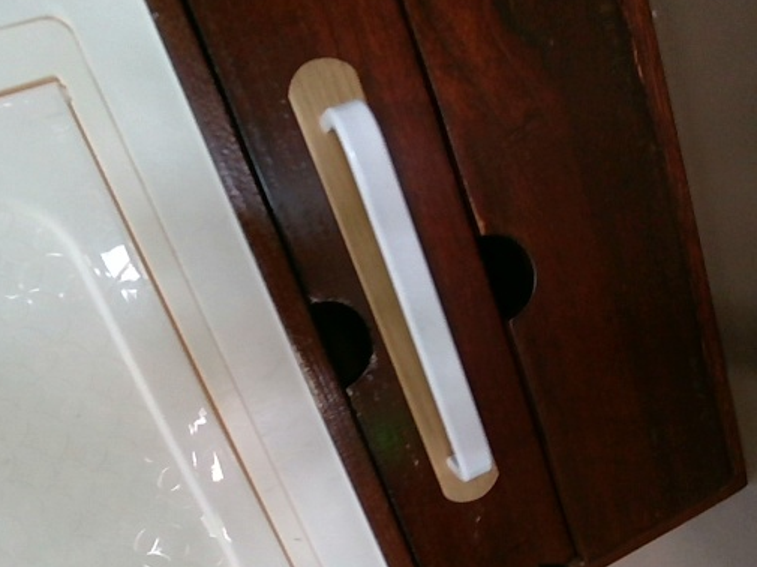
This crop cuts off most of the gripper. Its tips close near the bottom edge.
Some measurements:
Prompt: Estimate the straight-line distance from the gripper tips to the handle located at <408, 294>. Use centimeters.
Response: 10.2 cm.

